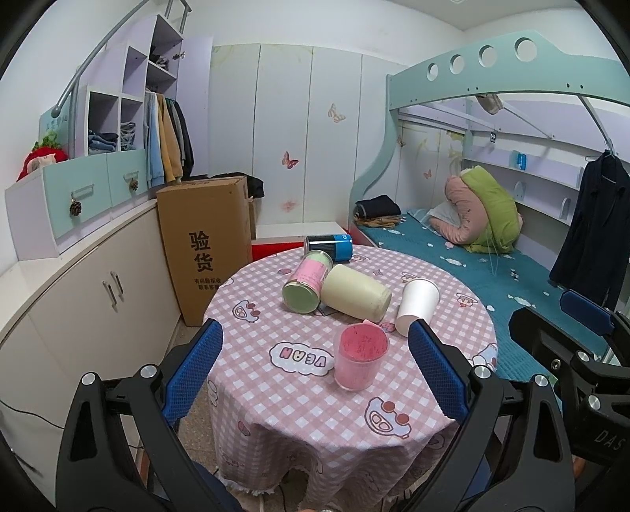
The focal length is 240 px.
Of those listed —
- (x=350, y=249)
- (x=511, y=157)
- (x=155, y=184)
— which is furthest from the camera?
(x=511, y=157)

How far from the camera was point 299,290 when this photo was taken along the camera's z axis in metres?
0.40

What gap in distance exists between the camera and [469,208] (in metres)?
1.37

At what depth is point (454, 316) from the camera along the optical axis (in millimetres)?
401

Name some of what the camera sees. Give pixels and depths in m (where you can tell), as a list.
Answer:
- blue-and-black can [329,247]
- white paper cup [416,306]: 0.349 m
- teal mattress [492,272]: 1.117 m
- round table [307,410]: 0.244 m
- cardboard box [205,240]: 1.109 m
- cream cup [356,296]: 0.378 m

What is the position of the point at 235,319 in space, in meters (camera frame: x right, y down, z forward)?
(-0.140, 0.116, 0.396)

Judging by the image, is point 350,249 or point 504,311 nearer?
point 350,249

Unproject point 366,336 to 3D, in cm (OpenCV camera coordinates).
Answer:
(6.3, 10.3, 28.5)

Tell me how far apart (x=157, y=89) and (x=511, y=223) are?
2678 mm

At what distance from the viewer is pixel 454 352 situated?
3.09 inches

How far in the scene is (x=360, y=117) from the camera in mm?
1645

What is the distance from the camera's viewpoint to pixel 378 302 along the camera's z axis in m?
0.36

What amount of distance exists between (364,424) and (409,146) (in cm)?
204.6

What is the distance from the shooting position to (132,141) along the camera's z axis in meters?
0.90

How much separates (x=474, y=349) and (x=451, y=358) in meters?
0.34

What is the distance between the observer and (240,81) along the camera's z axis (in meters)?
1.37

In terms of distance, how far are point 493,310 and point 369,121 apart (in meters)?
1.57

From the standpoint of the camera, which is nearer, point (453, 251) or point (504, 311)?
point (504, 311)
